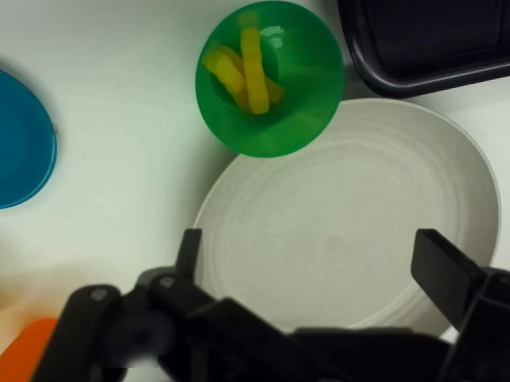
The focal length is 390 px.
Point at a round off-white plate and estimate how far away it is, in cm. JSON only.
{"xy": [312, 214], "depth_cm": 31.4}
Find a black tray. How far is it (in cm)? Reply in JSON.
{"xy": [431, 45], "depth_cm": 27.8}
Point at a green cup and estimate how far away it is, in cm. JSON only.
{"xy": [300, 48], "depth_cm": 22.7}
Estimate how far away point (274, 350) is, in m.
0.08
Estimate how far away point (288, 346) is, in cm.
8.2
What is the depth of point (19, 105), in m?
0.25
